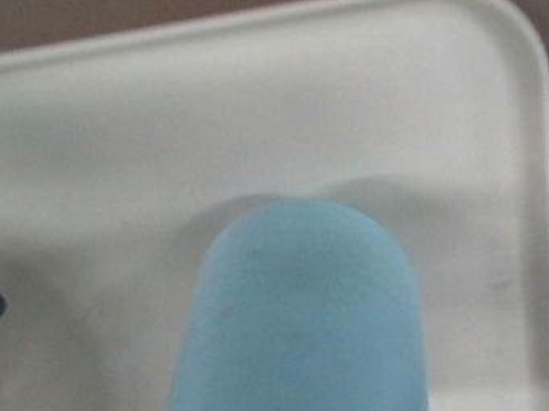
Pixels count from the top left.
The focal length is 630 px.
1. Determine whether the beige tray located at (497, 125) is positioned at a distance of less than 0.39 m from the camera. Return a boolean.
True
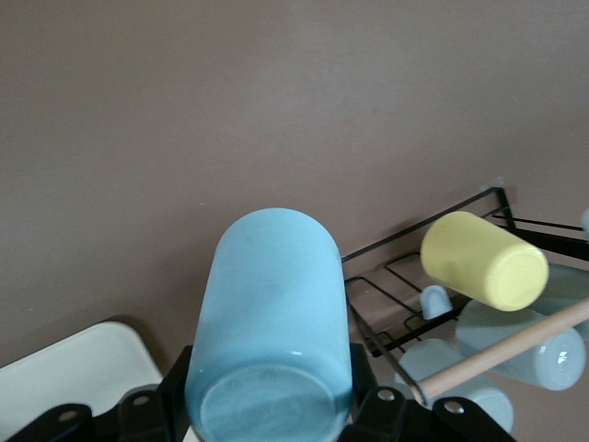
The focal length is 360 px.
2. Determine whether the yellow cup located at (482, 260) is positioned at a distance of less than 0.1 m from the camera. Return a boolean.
False
